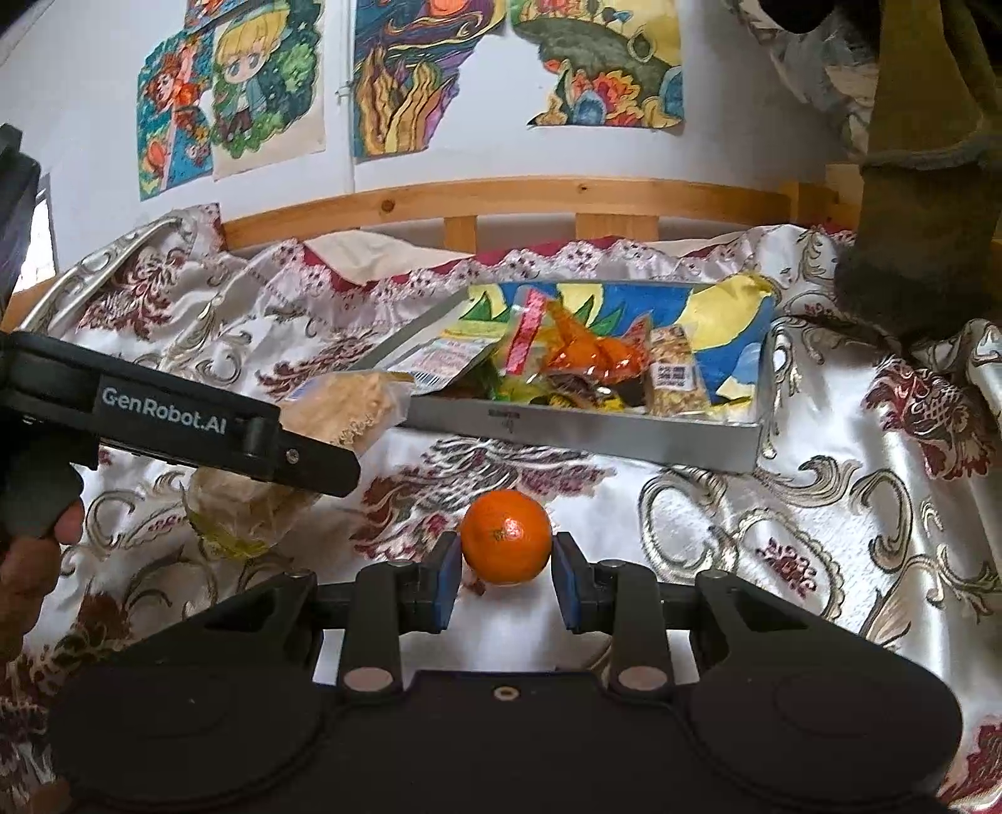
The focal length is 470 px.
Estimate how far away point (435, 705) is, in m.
0.052
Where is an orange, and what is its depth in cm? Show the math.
Location: (506, 535)
Endpoints: (499, 490), (513, 583)
Size in pixels = sqrt((513 - 499)^2 + (583 - 490)^2) = 94 px
True size: about 2.9 cm
Distance from the camera = focal length * true size / size in pixels = 470 * 2.9 / 94 = 14.5 cm
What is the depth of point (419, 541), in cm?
22.6
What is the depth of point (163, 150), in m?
0.639
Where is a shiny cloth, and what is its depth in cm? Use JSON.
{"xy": [868, 515], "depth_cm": 20.6}
